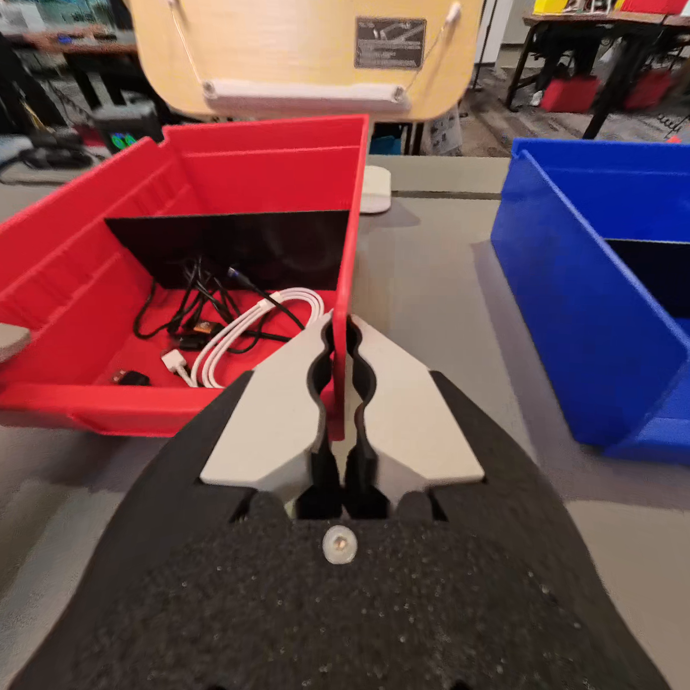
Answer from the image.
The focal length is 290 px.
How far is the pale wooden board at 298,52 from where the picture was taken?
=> 29.6cm
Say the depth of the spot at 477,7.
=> 28.2cm
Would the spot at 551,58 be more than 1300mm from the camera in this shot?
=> Yes
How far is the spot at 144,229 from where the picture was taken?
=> 23.1cm
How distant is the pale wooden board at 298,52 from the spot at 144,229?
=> 24.3cm
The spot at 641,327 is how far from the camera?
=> 14.4cm
